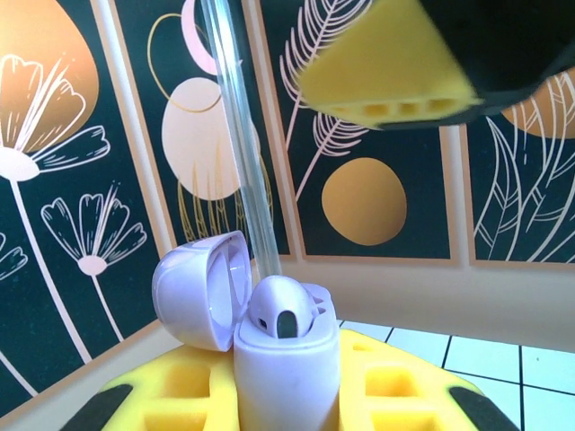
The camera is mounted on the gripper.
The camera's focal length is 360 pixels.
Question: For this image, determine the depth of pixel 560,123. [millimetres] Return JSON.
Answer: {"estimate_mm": 512}

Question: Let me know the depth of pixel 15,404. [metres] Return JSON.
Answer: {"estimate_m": 0.445}

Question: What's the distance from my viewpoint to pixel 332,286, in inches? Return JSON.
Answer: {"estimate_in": 31.6}

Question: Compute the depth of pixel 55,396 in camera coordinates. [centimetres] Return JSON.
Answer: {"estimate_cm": 48.1}

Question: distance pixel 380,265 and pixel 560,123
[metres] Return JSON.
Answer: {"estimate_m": 0.380}

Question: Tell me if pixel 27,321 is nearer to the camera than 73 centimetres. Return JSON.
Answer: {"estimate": true}

